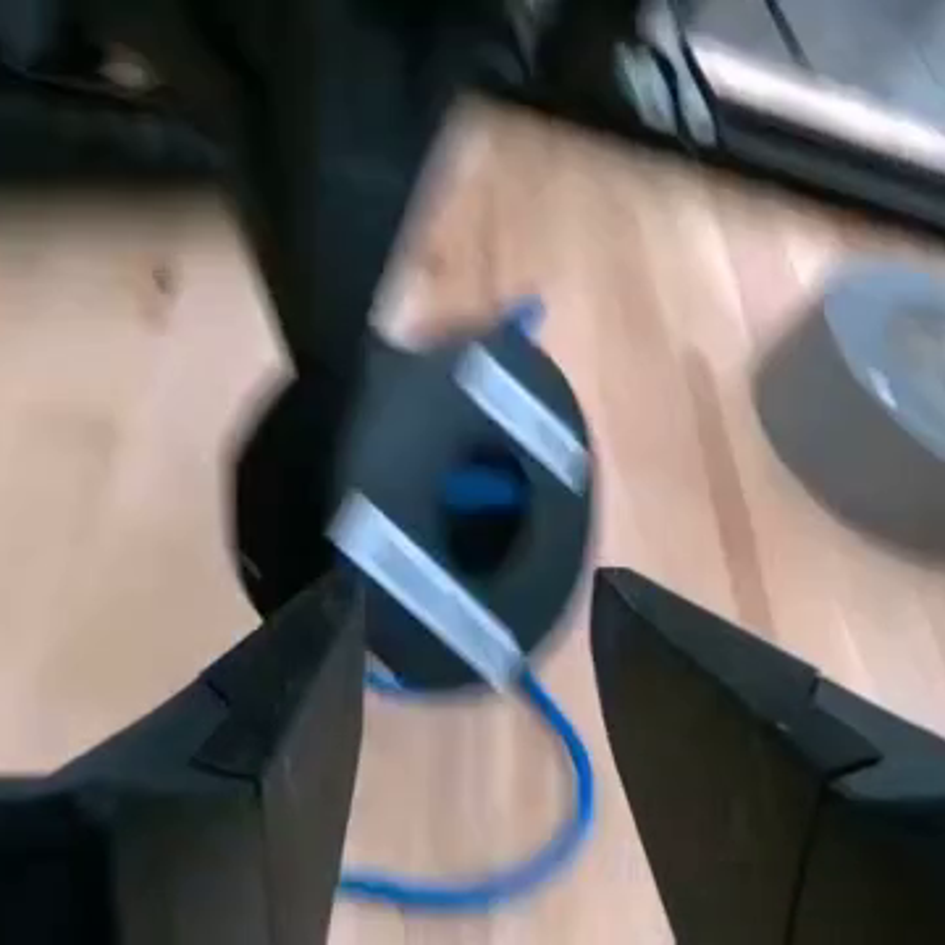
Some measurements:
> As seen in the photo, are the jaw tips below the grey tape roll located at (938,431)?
Yes
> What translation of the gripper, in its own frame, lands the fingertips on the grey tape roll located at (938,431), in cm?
Right by 19.2 cm, down by 4.3 cm, forward by 20.8 cm
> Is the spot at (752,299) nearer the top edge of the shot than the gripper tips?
Yes
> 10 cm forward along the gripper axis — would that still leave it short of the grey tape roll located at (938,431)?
Yes
